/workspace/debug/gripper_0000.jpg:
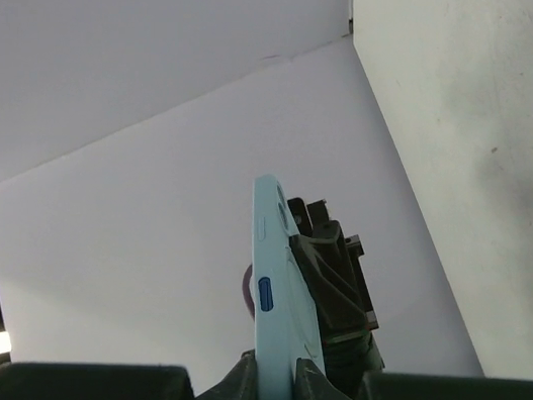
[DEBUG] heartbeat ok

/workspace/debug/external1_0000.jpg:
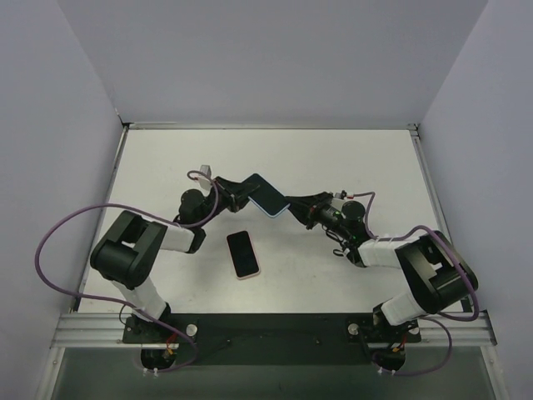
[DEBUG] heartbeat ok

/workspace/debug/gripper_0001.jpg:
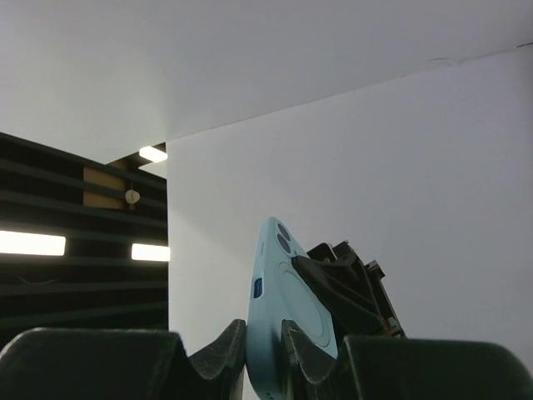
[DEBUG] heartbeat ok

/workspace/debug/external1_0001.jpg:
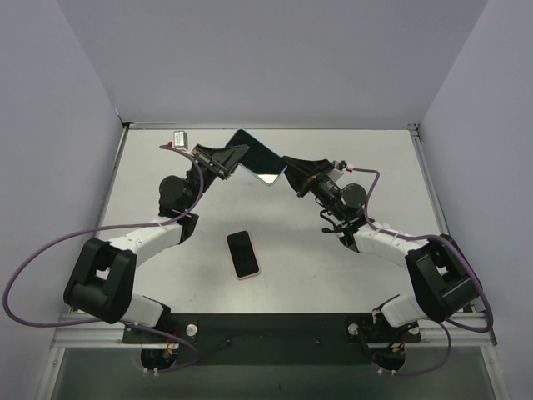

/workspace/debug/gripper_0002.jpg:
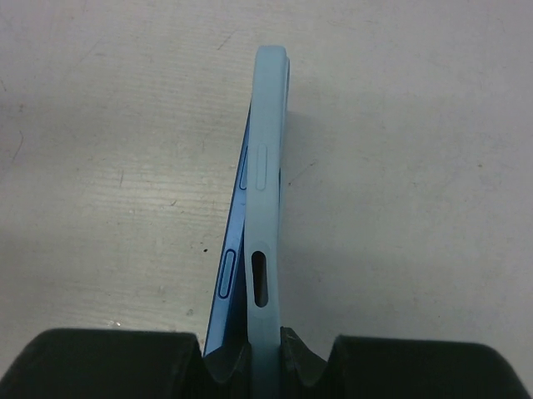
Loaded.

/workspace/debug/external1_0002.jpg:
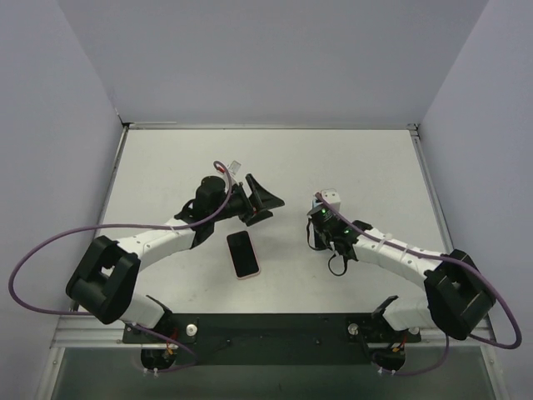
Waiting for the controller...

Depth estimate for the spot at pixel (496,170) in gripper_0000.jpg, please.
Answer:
0.357 meters
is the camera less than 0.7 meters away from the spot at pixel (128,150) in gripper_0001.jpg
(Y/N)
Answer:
N
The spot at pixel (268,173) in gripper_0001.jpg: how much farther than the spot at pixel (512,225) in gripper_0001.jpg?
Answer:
0.212 meters
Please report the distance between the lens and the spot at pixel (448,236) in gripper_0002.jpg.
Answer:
0.185 meters
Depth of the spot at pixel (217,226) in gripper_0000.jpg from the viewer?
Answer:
0.770 meters
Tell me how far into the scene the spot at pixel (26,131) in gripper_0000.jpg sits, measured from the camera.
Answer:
0.752 meters
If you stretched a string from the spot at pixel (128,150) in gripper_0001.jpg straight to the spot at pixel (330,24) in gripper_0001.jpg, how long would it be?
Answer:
0.648 meters
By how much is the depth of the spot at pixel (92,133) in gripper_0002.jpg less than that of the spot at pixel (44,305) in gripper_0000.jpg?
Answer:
0.636 meters
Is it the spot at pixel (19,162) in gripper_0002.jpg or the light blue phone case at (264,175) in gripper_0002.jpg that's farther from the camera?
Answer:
the spot at pixel (19,162) in gripper_0002.jpg
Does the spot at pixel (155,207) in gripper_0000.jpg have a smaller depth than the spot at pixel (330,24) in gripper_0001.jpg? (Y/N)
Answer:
N
